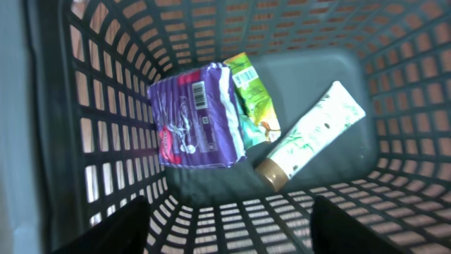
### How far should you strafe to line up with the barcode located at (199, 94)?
My estimate is 3 centimetres left.

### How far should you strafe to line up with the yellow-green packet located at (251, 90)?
My estimate is 4 centimetres right.

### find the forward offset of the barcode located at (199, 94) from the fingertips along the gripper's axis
20 centimetres in the pointing direction.

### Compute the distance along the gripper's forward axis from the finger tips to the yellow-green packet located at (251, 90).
About 25 centimetres, forward only.

